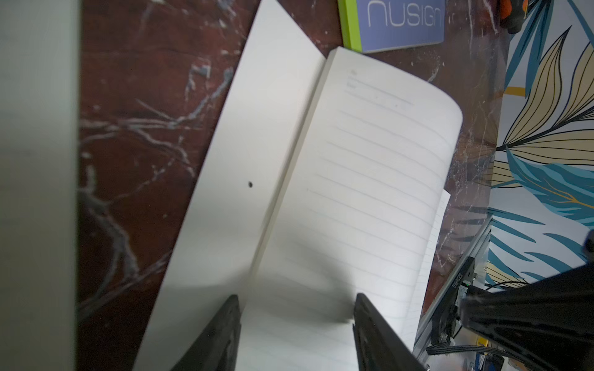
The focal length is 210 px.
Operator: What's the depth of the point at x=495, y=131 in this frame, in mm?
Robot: 449 millimetres
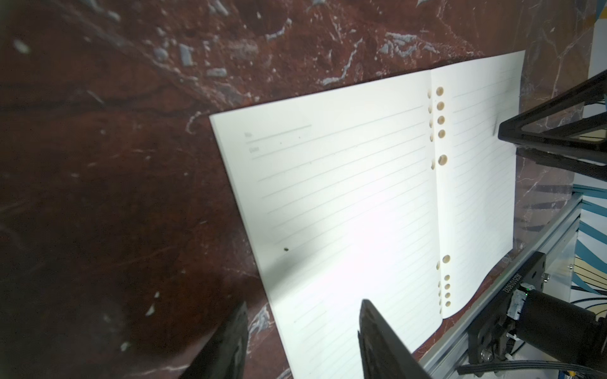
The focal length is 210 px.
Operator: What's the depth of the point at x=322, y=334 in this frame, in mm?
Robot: 136 millimetres
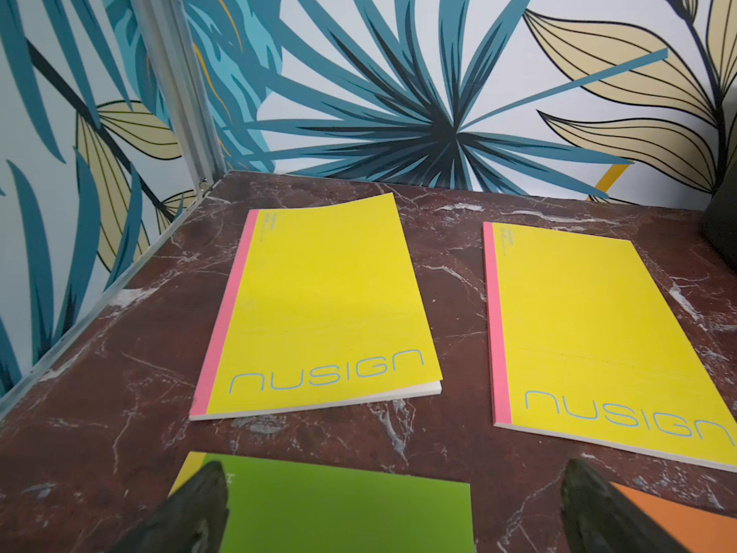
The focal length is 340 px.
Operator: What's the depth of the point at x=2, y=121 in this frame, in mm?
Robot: 255 millimetres
